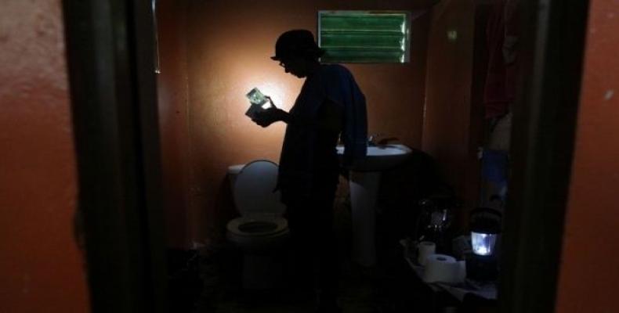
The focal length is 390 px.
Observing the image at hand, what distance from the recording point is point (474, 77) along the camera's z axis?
77.4 inches

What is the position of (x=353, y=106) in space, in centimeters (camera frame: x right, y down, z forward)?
(20, -23, 175)

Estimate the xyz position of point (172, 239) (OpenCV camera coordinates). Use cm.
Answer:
(-75, 46, 215)

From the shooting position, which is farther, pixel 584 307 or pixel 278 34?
pixel 278 34

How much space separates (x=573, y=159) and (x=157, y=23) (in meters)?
1.95

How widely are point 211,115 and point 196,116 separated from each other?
100 mm

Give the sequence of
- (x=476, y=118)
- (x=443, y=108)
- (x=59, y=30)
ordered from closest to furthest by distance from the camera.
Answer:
(x=59, y=30)
(x=476, y=118)
(x=443, y=108)

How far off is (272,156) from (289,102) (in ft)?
1.27

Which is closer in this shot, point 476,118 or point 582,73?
point 582,73

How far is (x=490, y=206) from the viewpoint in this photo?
1914 mm

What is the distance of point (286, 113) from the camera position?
1.76 meters

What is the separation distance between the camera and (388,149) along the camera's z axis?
2.40m

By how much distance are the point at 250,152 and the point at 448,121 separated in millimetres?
1291

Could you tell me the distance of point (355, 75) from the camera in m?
2.62

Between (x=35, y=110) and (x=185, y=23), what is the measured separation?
210cm

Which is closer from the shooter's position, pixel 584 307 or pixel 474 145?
pixel 584 307

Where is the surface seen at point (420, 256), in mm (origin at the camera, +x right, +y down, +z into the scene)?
(488, 440, 1721)

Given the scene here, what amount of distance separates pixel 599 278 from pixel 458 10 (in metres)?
1.81

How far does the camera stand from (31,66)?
0.60 metres

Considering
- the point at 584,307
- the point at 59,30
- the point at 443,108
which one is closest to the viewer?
the point at 59,30

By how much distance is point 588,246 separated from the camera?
667mm

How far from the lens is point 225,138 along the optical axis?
2654 millimetres

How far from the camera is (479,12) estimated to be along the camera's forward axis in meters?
1.91
